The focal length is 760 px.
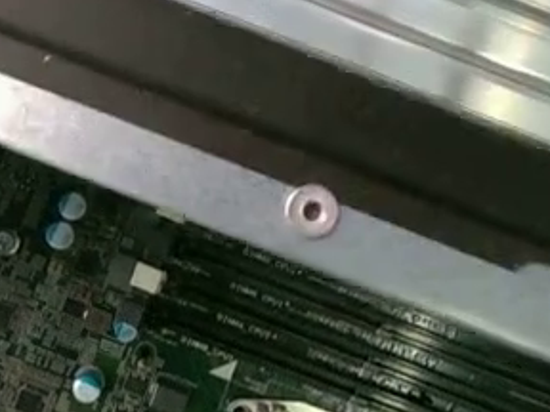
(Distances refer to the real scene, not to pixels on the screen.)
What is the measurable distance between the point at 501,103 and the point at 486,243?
19.7 cm

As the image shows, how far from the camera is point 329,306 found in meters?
0.225

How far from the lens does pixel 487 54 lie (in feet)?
0.853

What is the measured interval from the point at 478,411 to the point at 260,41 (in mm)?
189

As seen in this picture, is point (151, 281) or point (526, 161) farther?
point (151, 281)

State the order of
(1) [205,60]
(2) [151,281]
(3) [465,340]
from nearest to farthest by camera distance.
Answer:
1. (1) [205,60]
2. (2) [151,281]
3. (3) [465,340]

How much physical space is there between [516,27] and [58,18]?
0.220 meters

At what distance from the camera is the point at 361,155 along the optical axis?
7.2 centimetres

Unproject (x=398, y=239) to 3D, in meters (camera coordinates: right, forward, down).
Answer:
(0.011, 0.074, 0.003)

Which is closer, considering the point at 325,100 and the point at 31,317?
the point at 325,100

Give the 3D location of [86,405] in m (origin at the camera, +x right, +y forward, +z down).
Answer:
(-0.054, 0.217, 0.058)

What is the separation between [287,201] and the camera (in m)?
0.073

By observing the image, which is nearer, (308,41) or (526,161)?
(526,161)

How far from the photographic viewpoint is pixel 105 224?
21.6 cm

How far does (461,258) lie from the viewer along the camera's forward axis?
0.247 feet

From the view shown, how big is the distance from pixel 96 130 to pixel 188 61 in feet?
0.035

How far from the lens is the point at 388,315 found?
8.98 inches

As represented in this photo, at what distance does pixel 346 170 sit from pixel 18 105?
0.031 m

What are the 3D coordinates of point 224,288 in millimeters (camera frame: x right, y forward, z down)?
(-15, 220, 24)

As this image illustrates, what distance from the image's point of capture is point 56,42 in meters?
0.068

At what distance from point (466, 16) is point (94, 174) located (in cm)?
21.2

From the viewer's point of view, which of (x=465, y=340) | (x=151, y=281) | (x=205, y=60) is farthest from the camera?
(x=465, y=340)

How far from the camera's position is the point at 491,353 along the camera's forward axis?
0.765ft
